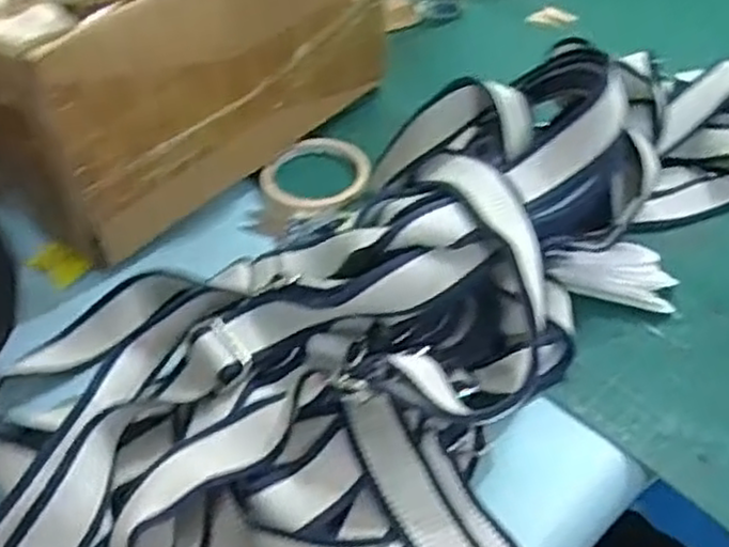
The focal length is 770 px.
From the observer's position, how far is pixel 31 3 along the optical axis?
0.586 metres

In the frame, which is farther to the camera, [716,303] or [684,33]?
[684,33]

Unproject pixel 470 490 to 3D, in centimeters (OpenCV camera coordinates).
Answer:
(6.4, 13.0, 46.1)

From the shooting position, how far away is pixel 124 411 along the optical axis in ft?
1.517

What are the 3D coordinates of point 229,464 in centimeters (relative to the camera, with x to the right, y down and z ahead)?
(-7.6, 10.7, 43.4)

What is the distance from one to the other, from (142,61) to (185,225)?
150 millimetres

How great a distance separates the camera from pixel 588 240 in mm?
548

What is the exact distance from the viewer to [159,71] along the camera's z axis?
0.535m

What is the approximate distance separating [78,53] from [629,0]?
89.4 cm

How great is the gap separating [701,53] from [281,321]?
0.892 metres

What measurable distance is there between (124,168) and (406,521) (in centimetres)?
31.9

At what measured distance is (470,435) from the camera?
47.2 cm

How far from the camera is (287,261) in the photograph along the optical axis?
551mm

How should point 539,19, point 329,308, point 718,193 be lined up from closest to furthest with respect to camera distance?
point 329,308 < point 718,193 < point 539,19

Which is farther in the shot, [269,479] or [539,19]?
[539,19]

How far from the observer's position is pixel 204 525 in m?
0.424

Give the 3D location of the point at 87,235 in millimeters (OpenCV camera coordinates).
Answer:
(-205, -28, 571)

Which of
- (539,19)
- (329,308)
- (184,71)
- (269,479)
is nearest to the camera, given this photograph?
(269,479)

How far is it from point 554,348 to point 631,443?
0.244ft

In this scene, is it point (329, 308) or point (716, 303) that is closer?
point (329, 308)

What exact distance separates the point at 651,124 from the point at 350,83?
0.279 m

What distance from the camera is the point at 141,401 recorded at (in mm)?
479

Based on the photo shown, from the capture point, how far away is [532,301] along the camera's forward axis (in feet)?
1.497
